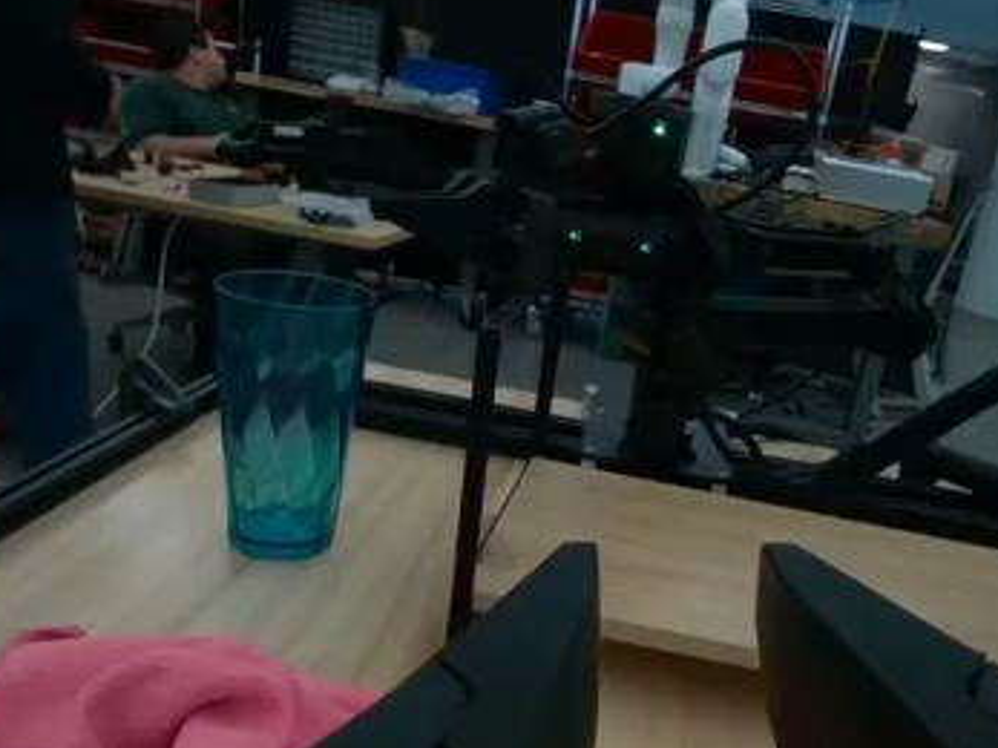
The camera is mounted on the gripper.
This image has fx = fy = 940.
Q1. Is the teal tumbler closer to the left or right edge of the photo?
A1. Left.

Q2. Would the right arm have the shorter reach to the teal tumbler, if arms stood at the photo's left and right edges?
A2. No.

